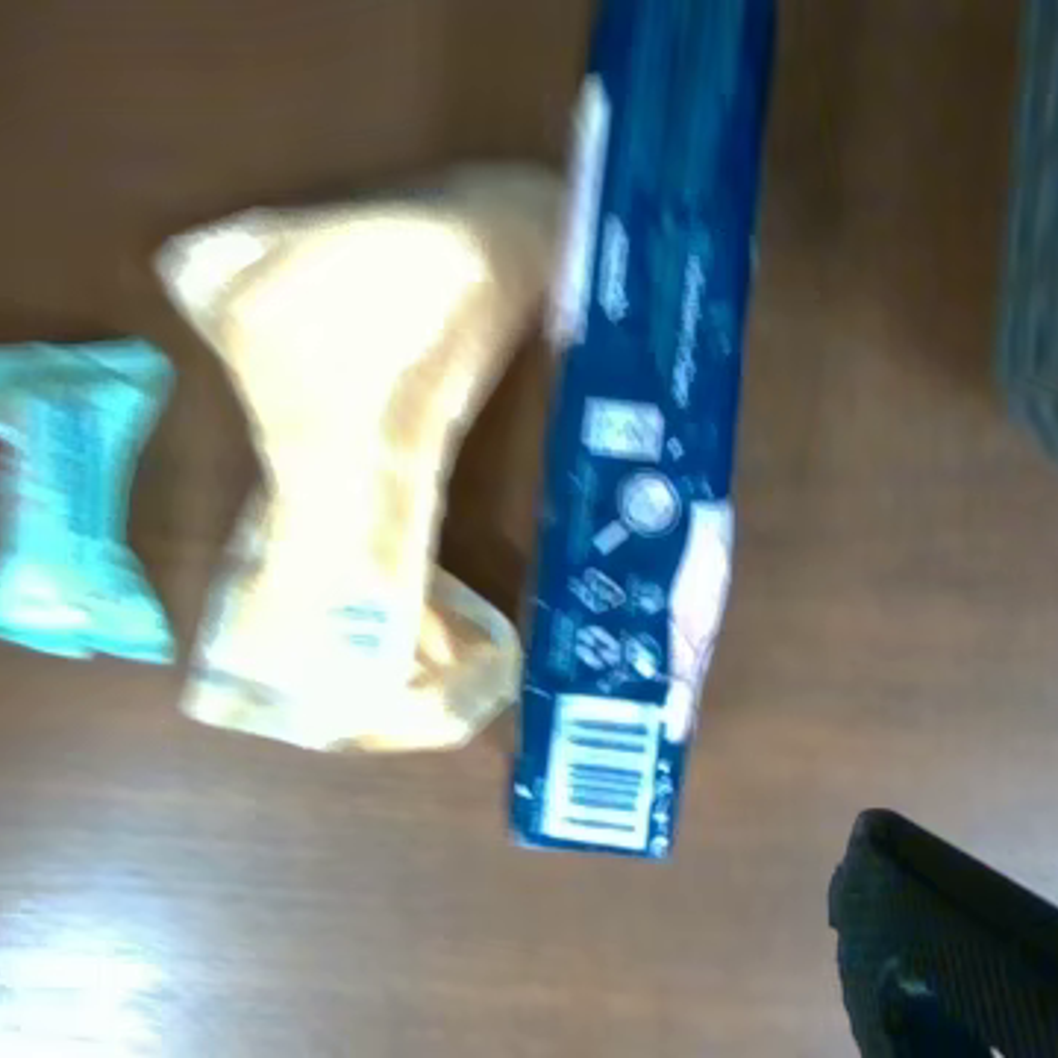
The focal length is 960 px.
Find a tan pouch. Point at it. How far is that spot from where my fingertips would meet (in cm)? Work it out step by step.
Where the fingertips would meet: at (439, 870), depth ≈ 9.5 cm
Tan pouch: at (362, 304), depth ≈ 33.7 cm
Forward = object depth - fingertip depth = 33.7 - 9.5 = 24.2 cm
Right of the fingertips ≈ -2.9 cm
Down from the fingertips ≈ -11.4 cm
Straight-line distance = sqrt(forward^2 + right^2 + down^2) = sqrt(24.2^2 + (-2.9)^2 + (-11.4)^2) = 26.9 cm
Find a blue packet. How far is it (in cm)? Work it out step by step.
Pixel: (63, 401)
Edges: (42, 345), (42, 650)
Size in pixels = 650 - 345 = 305 px
Real size ≈ 11.6 cm
Depth = focal length * real size / size in pixels = 960 * 11.6 / 305 = 36.5 cm
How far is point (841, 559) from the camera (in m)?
0.349
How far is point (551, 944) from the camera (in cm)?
37.3
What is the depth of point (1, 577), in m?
0.345
